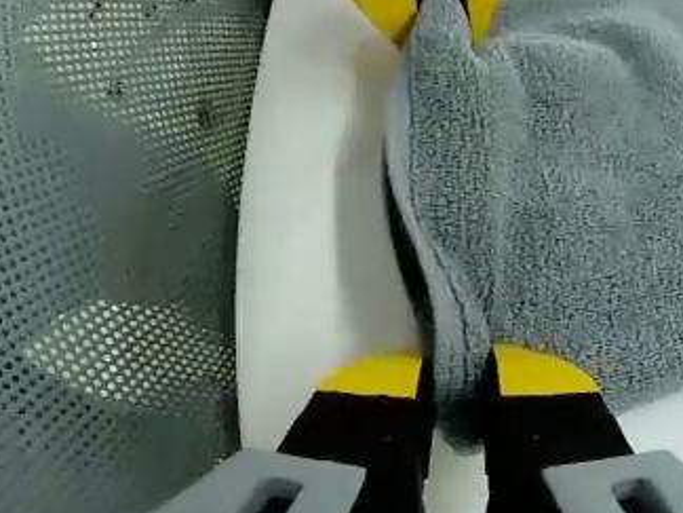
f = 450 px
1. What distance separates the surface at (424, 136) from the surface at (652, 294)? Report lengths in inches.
3.7 inches.
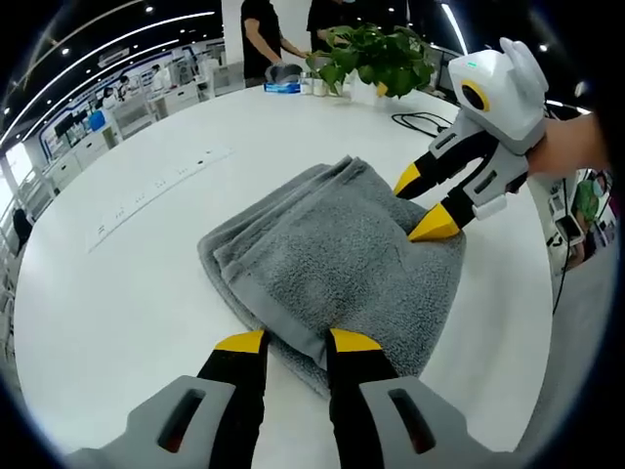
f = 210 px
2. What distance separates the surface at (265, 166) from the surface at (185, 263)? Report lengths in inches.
6.8 inches.
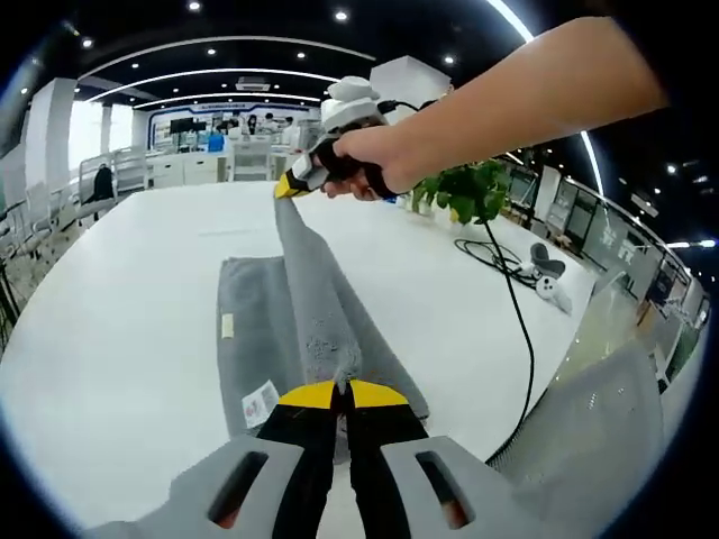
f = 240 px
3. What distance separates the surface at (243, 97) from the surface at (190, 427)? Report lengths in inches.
285.3 inches.
